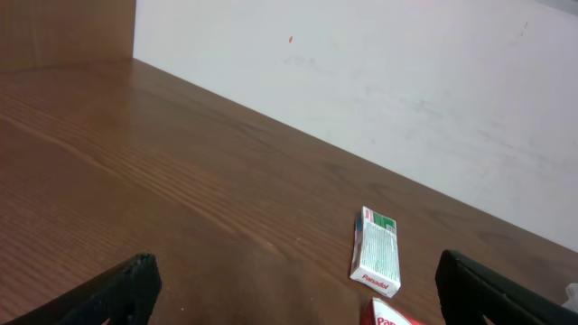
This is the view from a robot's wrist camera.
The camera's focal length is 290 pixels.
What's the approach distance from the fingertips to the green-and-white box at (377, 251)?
Something like 0.188 m.

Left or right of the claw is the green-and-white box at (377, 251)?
Right, judging by the image.

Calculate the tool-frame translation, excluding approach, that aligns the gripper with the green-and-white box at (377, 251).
You'd move 0.099 m right and 0.168 m down.

